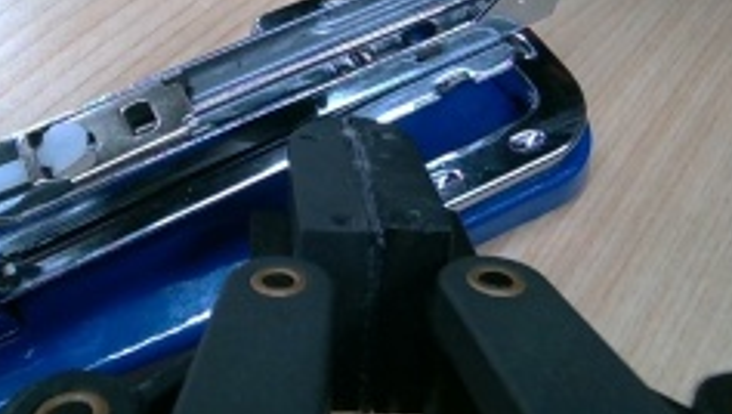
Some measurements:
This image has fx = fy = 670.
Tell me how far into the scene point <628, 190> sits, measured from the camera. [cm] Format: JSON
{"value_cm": 13.1}
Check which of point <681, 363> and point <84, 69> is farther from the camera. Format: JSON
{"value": "point <84, 69>"}
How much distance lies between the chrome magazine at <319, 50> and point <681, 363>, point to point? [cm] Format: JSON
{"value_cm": 7.5}
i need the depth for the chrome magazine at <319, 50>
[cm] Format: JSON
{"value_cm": 10.6}
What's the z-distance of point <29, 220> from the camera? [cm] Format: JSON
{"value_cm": 8.8}
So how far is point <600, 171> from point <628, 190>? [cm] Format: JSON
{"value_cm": 0.6}
